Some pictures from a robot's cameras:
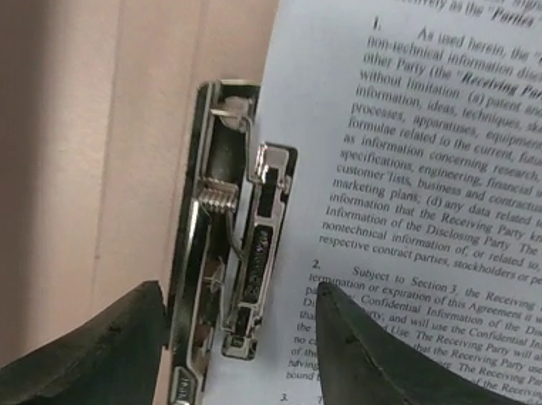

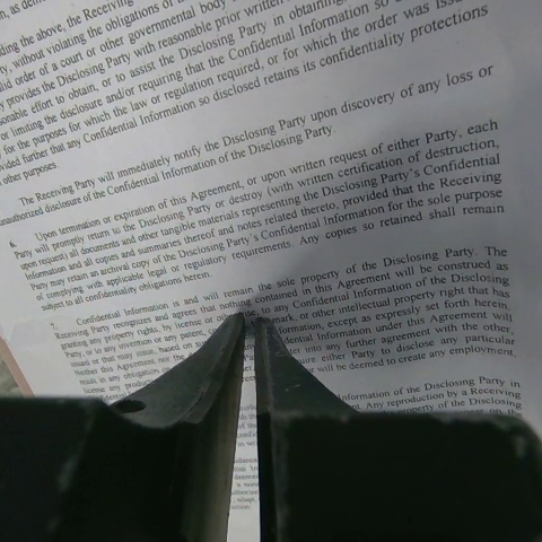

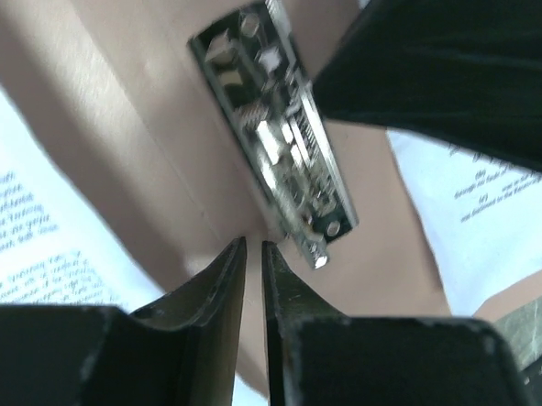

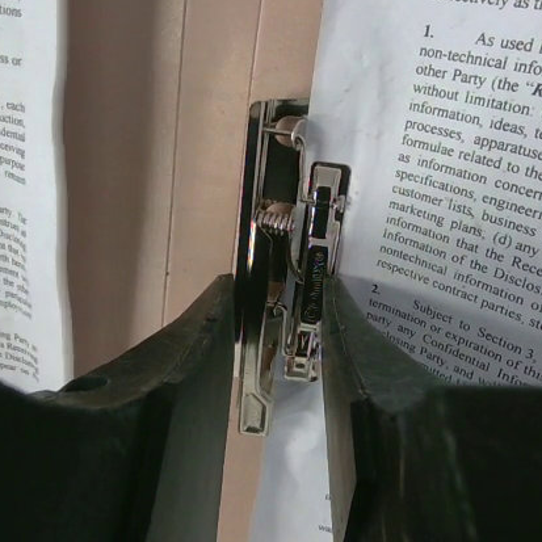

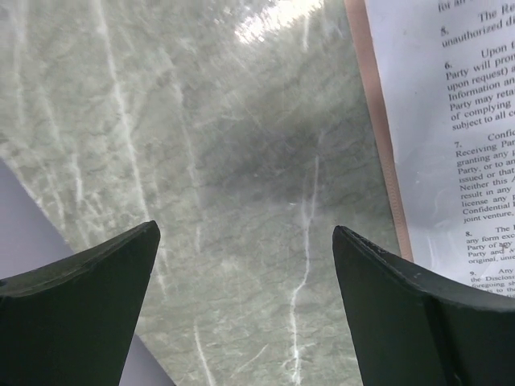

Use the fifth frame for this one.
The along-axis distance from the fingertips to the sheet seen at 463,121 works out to 1.1 inches.
